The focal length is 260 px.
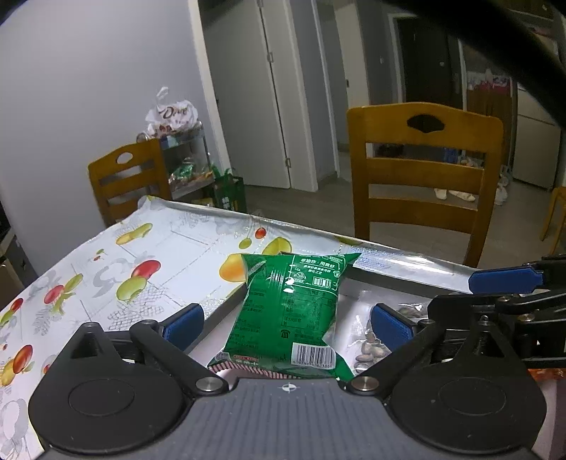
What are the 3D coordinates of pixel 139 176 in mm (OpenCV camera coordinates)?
(-717, -315, 1096)

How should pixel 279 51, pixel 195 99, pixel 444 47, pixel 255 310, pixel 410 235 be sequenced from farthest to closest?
pixel 444 47 > pixel 279 51 > pixel 410 235 > pixel 195 99 > pixel 255 310

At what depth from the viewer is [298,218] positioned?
2.09 metres

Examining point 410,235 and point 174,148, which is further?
point 410,235

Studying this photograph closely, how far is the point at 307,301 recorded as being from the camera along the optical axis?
17.8 centimetres

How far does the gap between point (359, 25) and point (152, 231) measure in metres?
3.32

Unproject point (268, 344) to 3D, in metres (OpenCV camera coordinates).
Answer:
(-0.014, 0.069, 0.169)

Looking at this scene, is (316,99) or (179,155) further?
(316,99)

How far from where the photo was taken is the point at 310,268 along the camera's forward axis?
19.3 cm

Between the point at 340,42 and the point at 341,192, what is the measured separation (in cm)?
201.2

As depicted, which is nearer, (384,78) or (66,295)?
(66,295)

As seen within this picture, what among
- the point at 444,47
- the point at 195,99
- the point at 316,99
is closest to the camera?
the point at 195,99

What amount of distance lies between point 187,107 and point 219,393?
1389 mm

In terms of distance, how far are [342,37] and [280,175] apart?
1.98 metres

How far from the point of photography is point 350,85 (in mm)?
2833

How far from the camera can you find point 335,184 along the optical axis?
2.57 metres

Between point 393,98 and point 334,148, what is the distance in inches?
66.73

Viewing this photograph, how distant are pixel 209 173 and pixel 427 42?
3.49 meters

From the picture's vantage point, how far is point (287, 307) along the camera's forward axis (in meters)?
0.18

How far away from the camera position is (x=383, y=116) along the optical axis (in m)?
0.60

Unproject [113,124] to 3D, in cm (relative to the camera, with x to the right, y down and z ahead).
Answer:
(-90.3, -60.0, 103.6)

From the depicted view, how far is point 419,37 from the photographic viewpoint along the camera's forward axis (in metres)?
2.48

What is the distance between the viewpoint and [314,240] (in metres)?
0.33
